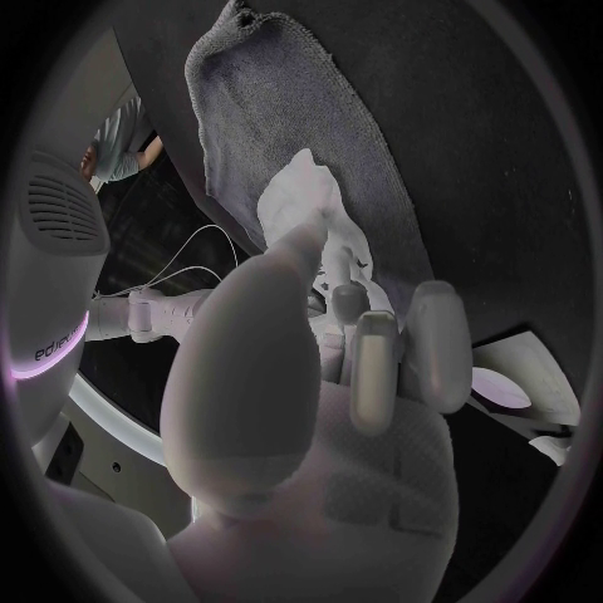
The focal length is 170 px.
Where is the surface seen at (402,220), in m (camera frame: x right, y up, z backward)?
(0.059, 0.039, -0.086)

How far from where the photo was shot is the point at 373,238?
11.4cm

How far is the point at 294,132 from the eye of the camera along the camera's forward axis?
3.30 inches

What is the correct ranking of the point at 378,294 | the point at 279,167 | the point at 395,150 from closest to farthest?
the point at 395,150 → the point at 279,167 → the point at 378,294

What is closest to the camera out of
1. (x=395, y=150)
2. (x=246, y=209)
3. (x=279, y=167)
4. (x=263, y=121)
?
(x=395, y=150)

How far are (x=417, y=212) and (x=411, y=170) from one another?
2.2 centimetres

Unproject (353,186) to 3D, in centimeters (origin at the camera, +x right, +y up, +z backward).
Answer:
(3.1, 5.7, -9.2)

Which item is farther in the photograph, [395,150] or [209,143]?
[209,143]

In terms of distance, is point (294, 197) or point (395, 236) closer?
point (395, 236)

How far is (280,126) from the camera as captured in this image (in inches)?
3.32

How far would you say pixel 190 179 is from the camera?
280 millimetres

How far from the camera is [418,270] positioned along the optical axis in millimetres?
105

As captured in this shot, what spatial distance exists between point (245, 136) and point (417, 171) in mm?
122

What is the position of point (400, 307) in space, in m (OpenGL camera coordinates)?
(0.098, -0.003, -0.156)

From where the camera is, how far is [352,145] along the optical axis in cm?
7.1

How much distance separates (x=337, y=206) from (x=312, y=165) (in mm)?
30

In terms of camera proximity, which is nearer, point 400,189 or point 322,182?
point 400,189

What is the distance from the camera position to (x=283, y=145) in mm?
96

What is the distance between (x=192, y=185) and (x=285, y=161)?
338 millimetres

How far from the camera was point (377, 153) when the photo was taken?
0.07m

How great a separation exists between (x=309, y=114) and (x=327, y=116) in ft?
0.04

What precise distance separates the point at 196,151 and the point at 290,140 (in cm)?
18.6

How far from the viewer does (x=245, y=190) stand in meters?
0.18
